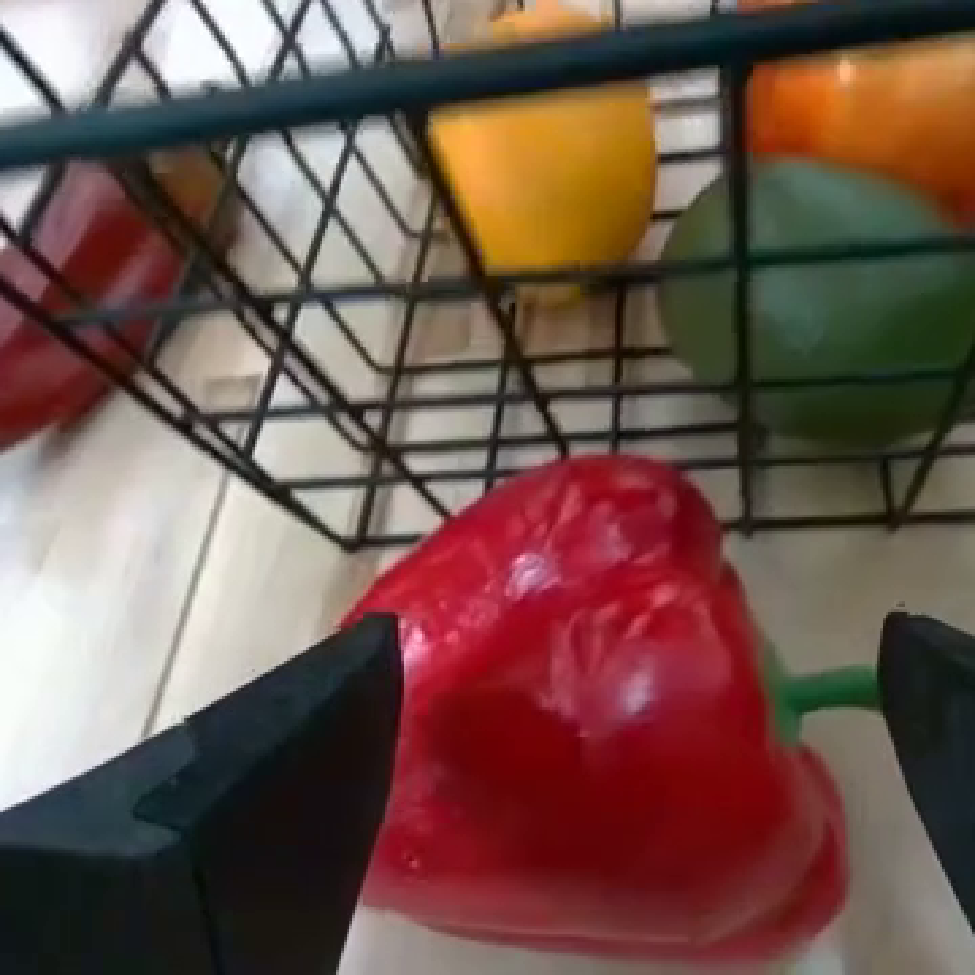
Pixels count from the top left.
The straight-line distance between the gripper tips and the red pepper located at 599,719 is fifteen millimetres.
